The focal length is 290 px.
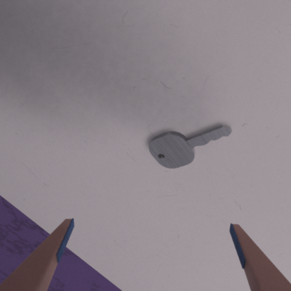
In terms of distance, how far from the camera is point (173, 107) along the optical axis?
14.8 centimetres

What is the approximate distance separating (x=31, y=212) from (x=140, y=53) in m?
0.19

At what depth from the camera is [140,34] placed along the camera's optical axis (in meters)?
0.13

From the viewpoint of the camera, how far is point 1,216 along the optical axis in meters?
0.29

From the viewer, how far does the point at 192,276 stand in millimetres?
266

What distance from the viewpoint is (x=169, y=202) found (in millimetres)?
201

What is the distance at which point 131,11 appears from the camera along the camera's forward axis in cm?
12.1

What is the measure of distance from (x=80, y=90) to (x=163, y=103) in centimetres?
4.6

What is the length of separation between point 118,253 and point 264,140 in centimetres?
18.5

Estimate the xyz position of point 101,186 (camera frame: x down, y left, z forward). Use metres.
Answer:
(0.030, 0.032, 0.209)

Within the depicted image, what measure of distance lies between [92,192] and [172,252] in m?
0.09

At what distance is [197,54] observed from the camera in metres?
0.13

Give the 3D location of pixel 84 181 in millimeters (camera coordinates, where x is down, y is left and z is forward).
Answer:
(26, 45, 210)

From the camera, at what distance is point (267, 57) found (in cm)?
12.0

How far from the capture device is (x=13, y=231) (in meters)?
0.30

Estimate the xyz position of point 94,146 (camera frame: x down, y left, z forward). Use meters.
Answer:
(0.001, 0.032, 0.183)
